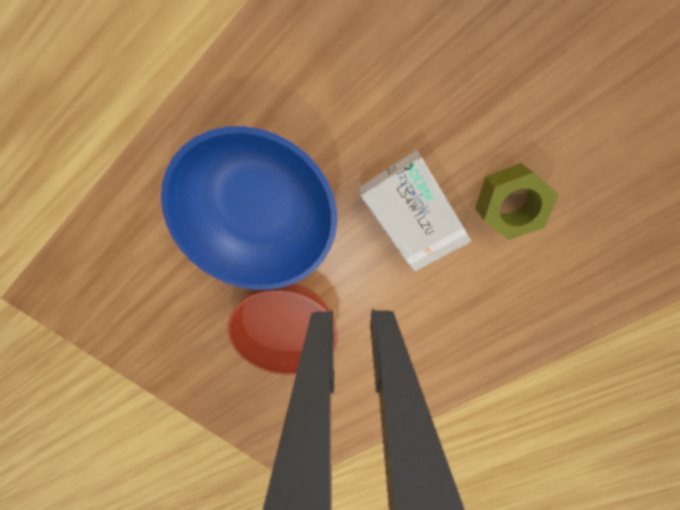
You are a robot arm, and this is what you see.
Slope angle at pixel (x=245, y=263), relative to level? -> 52 degrees.
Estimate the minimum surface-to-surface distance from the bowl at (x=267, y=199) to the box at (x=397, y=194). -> 15 millimeters.
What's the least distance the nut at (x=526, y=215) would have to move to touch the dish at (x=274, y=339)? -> 102 millimeters.
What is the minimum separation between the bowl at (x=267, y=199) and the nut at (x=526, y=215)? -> 76 millimeters.
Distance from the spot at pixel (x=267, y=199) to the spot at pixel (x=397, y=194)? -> 71 millimeters.
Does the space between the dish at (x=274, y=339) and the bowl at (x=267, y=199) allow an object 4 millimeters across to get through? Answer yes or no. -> Yes.
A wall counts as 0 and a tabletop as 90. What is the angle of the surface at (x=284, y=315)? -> 90 degrees.
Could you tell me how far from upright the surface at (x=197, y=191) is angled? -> 45 degrees.
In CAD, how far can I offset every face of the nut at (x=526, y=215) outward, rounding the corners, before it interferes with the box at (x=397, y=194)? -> 11 millimeters.
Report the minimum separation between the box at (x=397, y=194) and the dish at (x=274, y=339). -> 57 millimeters.
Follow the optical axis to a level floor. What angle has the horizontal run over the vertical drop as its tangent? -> 30 degrees.
